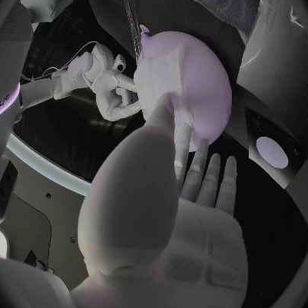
Q: Which one is more in the foreground, the surface at <114, 131> or the surface at <212, 41>?
A: The surface at <212, 41>.
Q: Which one is more in the foreground, the surface at <66, 206> or the surface at <225, 55>?
A: The surface at <225, 55>.
Q: Which one is more in the foreground, the surface at <210, 45> or the surface at <97, 146>?
A: The surface at <210, 45>.
Q: Estimate depth: the surface at <235, 68>. In centimetres, please. No need to be exact.
A: ~11 cm.
